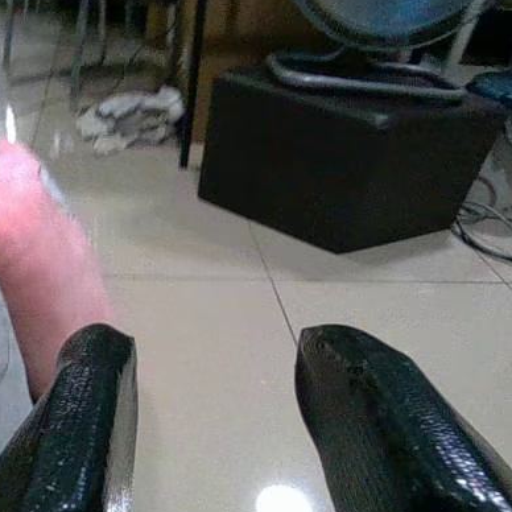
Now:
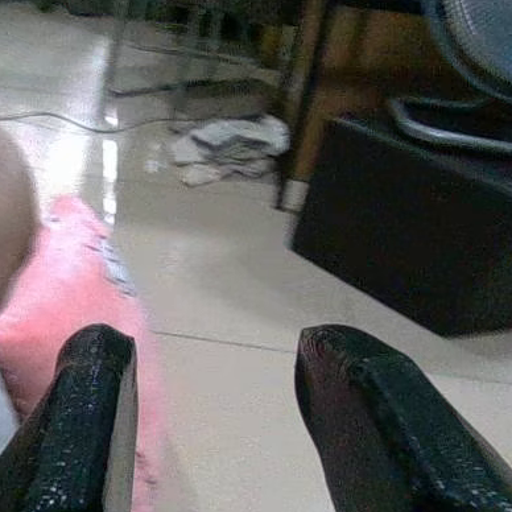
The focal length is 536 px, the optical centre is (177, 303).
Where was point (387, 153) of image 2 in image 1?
[270, 99]
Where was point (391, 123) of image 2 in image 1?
[268, 73]
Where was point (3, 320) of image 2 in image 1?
out of view
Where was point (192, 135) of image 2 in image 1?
[94, 109]
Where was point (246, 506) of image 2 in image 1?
[193, 399]
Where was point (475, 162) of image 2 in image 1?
[341, 99]
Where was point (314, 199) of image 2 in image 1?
[212, 148]
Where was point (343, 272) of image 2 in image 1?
[248, 211]
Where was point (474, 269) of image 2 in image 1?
[352, 190]
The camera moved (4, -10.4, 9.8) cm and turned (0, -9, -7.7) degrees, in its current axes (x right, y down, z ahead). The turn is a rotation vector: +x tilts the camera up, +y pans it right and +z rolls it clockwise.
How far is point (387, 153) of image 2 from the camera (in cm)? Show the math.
In image 1: (270, 99)
Lens distortion: small
Without the rotation = (270, 99) rotated by (0, 9, 7.7) degrees = (388, 111)
Disparity in y = 111 - 153 = -42 px
Pixels from centre = 111 - 303 = -192 px
Depth = (focal length * move down - pixels from centre * move ahead) / disparity = (536 * (-10.4) - (-192) * 9.8) / (-42) = (-5574.4 - (-1881.6)) / (-42) = -3692.8 / (-42) = 87.9 cm
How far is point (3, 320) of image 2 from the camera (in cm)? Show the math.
In image 1: out of view, so can't triangulate
Estimated depth ~ 40.8 cm
